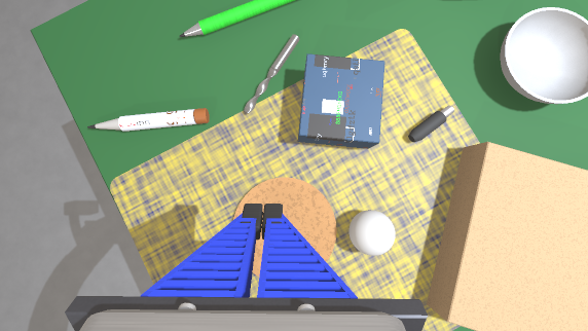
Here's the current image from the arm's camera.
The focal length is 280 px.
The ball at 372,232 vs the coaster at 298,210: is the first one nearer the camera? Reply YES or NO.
YES

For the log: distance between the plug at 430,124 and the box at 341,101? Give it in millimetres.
Approx. 93 millimetres

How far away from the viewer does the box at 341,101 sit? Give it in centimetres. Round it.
Approx. 25 centimetres

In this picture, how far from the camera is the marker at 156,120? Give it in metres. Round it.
Approx. 0.26 metres

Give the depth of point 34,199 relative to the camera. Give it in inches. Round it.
Approx. 39 inches

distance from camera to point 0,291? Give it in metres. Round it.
Approx. 0.96 metres

